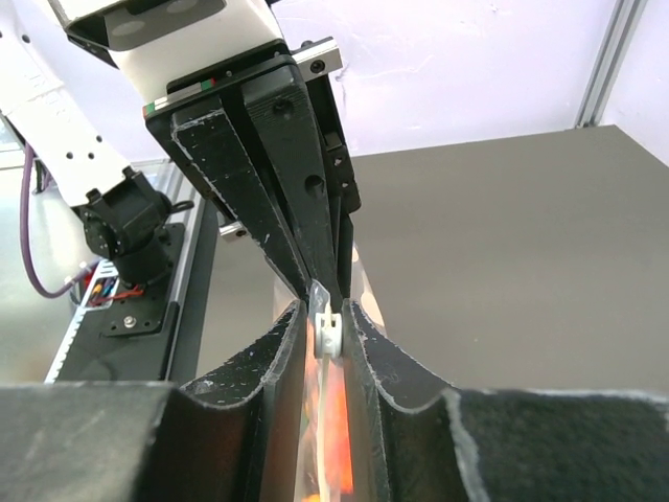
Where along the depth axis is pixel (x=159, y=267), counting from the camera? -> About 52.2 cm.
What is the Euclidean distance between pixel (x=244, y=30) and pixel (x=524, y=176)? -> It's about 60.4 cm.
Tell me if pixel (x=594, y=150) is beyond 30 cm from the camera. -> yep
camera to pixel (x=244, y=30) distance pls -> Looks like 14.4 cm.
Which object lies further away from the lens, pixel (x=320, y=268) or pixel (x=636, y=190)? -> Pixel (x=636, y=190), I'd say.
